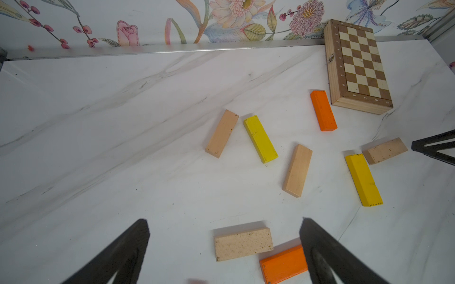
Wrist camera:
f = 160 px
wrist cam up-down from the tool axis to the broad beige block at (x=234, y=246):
Down by 15.4 centimetres
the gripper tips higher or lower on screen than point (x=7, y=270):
Higher
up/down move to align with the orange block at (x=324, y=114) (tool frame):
Down by 2.3 centimetres
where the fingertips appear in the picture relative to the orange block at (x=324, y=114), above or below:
Below
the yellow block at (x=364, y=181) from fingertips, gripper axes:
Right by 25.5 centimetres; down by 11.1 centimetres; forward by 16.5 centimetres
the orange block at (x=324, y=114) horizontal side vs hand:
Right
